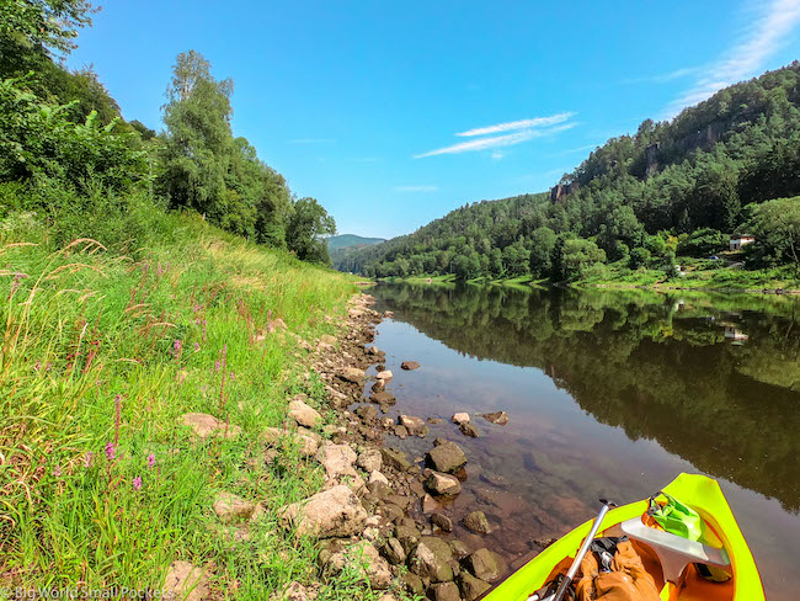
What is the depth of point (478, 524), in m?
4.457
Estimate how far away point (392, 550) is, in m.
3.506
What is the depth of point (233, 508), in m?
3.024
